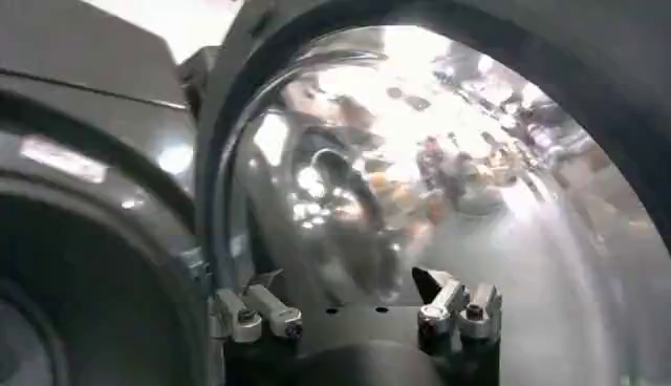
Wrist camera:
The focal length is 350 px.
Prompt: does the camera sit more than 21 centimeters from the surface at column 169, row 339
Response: yes

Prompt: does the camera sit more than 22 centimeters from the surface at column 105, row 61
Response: yes

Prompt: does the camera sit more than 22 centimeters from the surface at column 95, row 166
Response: yes

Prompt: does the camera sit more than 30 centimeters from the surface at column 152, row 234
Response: yes

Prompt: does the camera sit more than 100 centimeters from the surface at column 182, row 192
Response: no

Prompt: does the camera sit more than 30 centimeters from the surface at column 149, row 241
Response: yes

